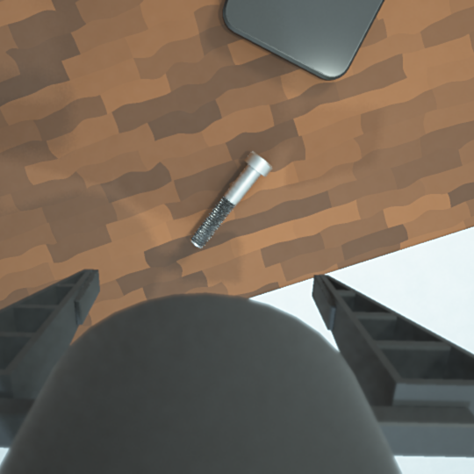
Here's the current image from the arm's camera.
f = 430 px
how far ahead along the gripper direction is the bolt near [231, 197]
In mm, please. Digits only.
84
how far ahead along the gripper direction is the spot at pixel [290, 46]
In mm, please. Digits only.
94
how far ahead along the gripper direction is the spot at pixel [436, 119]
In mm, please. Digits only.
101
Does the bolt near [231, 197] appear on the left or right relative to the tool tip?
right
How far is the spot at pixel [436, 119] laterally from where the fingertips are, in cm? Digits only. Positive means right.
13.2
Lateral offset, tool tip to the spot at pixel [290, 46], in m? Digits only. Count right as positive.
0.044
